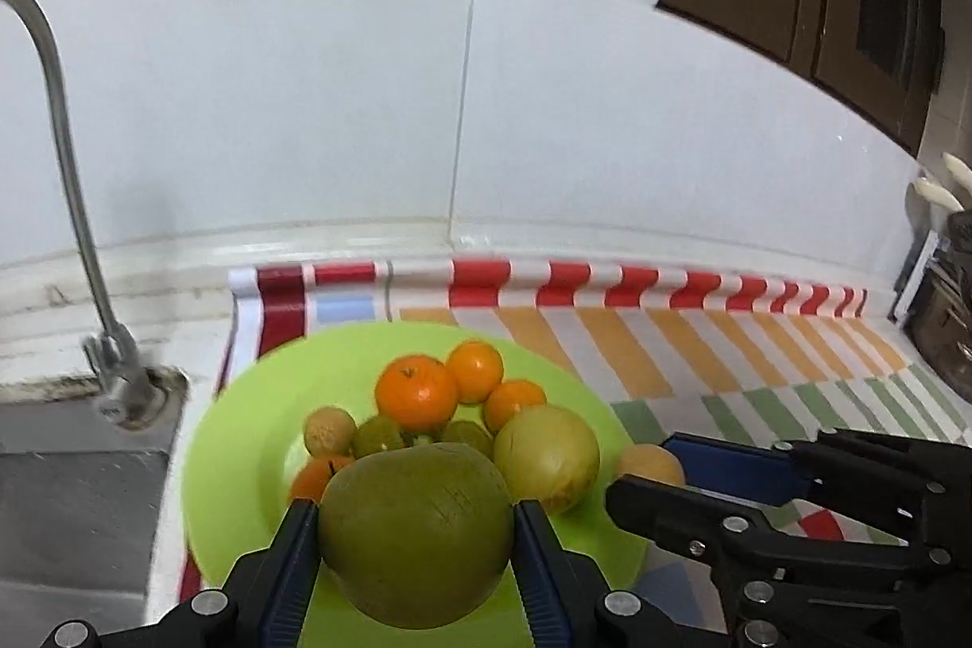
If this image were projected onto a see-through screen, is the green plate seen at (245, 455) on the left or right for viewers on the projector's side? left
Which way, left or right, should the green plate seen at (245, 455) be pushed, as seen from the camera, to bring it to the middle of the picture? right
